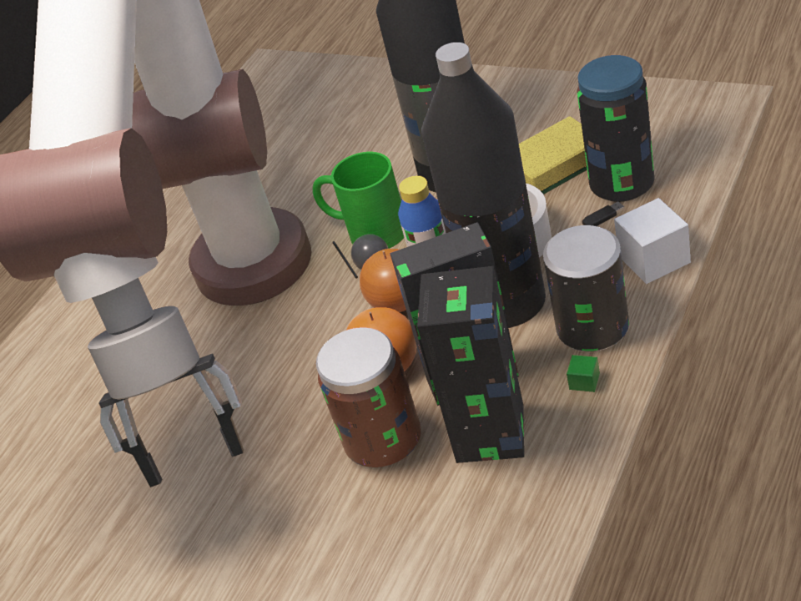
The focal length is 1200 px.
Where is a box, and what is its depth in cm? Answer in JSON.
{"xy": [471, 363], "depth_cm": 103.7}
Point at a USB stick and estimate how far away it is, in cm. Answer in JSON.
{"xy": [602, 214], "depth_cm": 133.4}
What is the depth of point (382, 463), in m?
1.14
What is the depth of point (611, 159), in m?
1.31
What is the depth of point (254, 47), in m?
3.04
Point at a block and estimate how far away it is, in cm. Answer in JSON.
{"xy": [583, 373], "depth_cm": 114.8}
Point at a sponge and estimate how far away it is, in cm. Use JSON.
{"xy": [554, 155], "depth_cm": 138.9}
